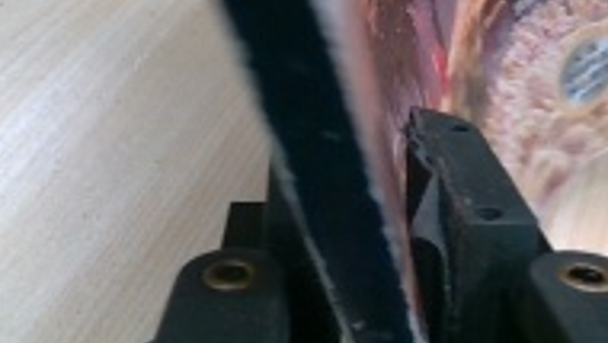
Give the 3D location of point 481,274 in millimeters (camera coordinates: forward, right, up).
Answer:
(76, 19, -11)

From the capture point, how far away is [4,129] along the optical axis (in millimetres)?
214

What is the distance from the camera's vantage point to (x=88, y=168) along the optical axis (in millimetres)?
214

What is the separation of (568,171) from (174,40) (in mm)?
149

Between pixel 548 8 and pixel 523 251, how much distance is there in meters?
0.143

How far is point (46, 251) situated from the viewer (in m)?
0.197

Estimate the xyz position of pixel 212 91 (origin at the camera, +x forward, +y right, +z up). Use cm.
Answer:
(23.9, -3.1, 2.8)

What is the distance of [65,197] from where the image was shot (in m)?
0.207

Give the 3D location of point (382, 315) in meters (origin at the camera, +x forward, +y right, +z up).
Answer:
(0.065, 0.007, -0.013)

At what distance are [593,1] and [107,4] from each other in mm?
165

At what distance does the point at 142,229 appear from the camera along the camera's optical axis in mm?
207

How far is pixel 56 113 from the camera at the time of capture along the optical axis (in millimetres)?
221

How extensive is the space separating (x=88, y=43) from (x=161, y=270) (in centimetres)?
8.8

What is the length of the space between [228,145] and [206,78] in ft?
0.094

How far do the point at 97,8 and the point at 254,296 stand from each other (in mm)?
202

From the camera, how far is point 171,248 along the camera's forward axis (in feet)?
0.676

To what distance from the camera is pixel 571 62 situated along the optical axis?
216 millimetres

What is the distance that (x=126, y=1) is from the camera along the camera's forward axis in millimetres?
252
